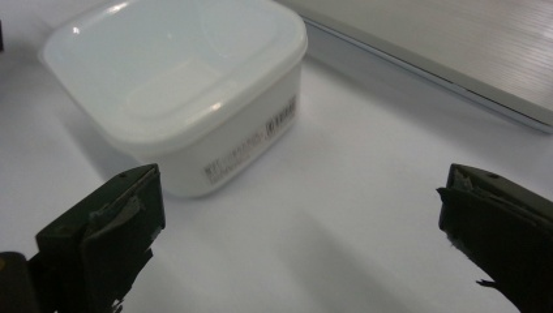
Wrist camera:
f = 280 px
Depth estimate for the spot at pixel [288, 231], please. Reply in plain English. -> Along the camera's viewing axis, the spot at pixel [288, 231] is 155 millimeters out.
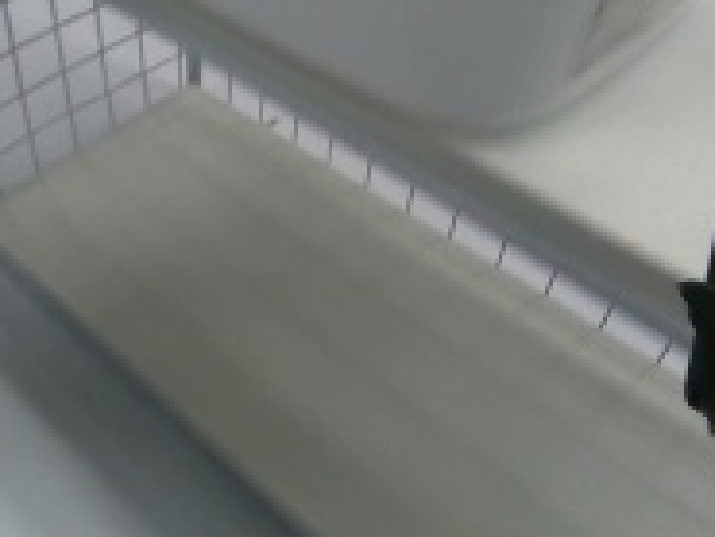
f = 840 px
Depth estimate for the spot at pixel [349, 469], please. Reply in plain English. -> Along the camera's viewing axis, the spot at pixel [349, 469] is 330 millimeters out.
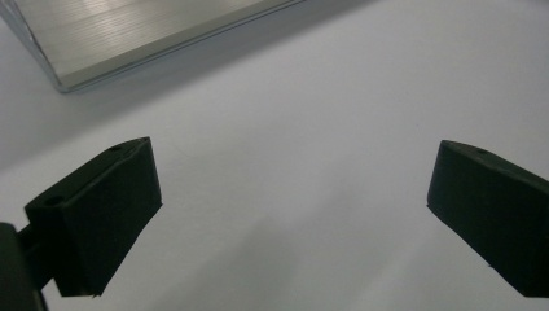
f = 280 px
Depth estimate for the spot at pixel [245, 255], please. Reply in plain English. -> Along the camera's viewing axis, the spot at pixel [245, 255] is 139 millimeters out.
